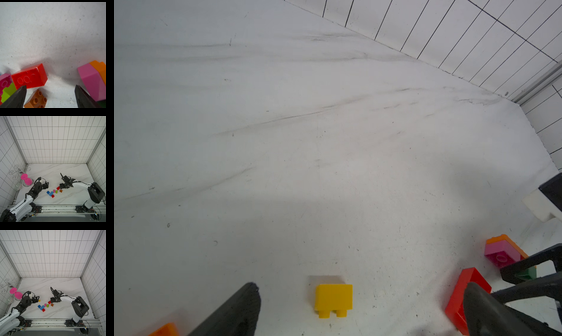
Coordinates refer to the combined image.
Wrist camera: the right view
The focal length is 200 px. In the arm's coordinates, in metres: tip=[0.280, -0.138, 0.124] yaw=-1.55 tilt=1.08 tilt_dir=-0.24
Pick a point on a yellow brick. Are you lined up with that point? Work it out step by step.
Yellow brick: at (333, 298)
Spot straight below the gripper: (306, 300)
Error right in the picture ≈ 0.021 m
Error up in the picture ≈ 0.001 m
Picture right, in the arm's axes = (cos(yaw), sin(yaw)) = (cos(-1.55), sin(-1.55)) = (0.021, -1.000)
Picture up, in the arm's axes = (-sin(yaw), cos(yaw)) = (1.000, 0.021)
Move = error right * picture right + error up * picture up = 0.021 * (0.021, -1.000) + 0.001 * (1.000, 0.021) = (0.001, -0.021) m
Goal = tip + move = (0.280, -0.138) + (0.001, -0.021) = (0.281, -0.159) m
Distance to move = sqrt(0.001^2 + (-0.021)^2) = 0.021 m
Lined up (within 0.02 m)? 0.021 >= 0.02, so no
